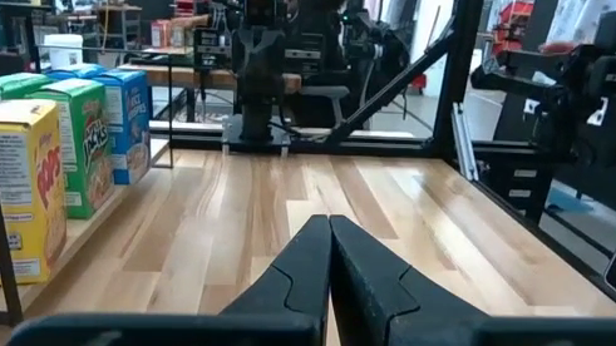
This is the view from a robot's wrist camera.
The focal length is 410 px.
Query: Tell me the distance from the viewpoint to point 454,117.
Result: 30.1 inches from the camera.
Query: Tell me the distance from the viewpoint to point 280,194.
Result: 23.4 inches from the camera.
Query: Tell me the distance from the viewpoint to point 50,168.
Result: 12.4 inches from the camera.
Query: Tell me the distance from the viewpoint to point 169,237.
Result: 18.3 inches from the camera.
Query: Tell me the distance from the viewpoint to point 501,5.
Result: 169.9 inches from the camera.
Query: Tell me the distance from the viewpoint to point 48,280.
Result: 12.3 inches from the camera.
